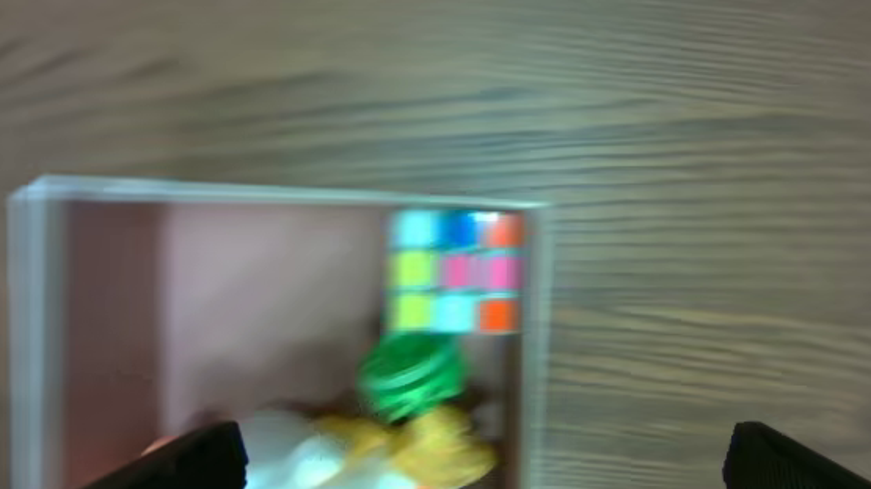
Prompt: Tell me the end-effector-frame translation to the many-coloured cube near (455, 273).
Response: Move 1.0 centimeters left, 3.0 centimeters down and 13.9 centimeters forward.

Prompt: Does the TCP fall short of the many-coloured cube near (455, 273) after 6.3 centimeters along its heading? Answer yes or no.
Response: Yes.

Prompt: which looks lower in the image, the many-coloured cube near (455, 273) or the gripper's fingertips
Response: The gripper's fingertips are lower in the image.

